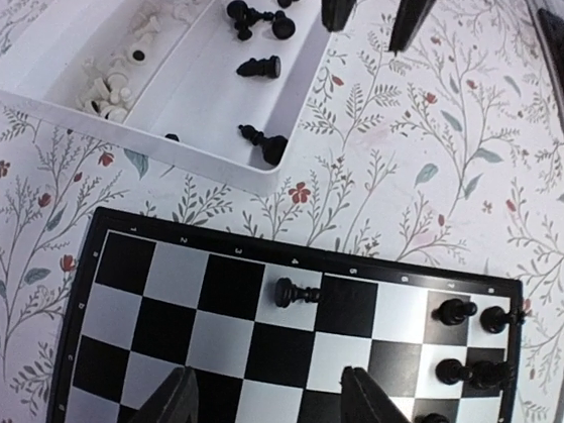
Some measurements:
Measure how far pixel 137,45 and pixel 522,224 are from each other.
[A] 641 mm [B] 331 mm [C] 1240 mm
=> B
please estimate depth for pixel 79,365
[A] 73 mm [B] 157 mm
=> B
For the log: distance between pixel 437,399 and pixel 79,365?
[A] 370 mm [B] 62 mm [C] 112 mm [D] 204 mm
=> D
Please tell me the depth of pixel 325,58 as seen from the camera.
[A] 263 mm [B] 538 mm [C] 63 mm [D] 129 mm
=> A
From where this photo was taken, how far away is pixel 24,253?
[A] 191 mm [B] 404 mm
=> A
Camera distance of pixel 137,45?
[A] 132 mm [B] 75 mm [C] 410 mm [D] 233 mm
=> D
